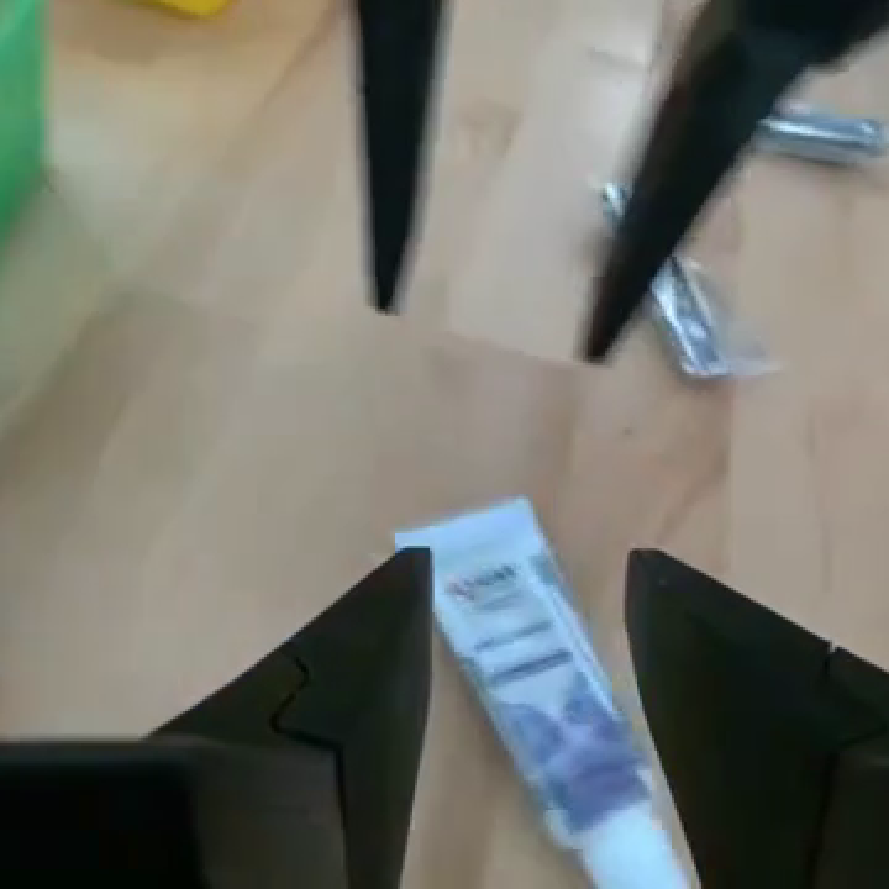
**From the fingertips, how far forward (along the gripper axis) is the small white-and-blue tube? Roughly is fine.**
2 inches

